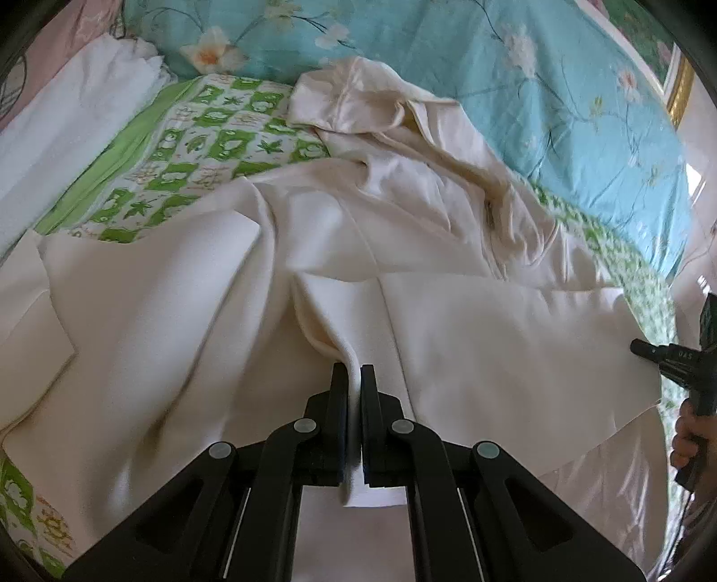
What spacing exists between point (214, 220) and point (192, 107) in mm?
243

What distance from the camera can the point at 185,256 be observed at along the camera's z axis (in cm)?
10.6

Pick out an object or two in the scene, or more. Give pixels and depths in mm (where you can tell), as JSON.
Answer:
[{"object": "white folded cloth", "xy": [76, 125]}, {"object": "cream garment", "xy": [471, 340], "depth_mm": 170}, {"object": "turquoise floral quilt", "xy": [516, 67]}]

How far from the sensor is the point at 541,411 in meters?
0.154

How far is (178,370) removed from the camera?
9.0cm

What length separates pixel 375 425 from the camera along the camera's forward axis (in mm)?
82

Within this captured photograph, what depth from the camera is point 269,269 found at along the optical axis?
0.137 meters

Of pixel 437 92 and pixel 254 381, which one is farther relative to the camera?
pixel 437 92

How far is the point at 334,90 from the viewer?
0.812ft

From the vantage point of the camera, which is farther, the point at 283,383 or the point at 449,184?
the point at 449,184

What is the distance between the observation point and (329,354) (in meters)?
0.131

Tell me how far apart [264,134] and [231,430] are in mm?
266

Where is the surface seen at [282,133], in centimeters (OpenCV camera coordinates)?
(-7.3, -17.4, 24.3)

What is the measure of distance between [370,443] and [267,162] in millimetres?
237

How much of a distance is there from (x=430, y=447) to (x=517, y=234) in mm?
253

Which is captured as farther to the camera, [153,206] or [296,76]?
[296,76]

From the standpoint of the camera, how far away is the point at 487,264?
0.738 feet

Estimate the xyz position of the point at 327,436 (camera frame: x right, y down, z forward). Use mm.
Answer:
(-7, 40, 75)
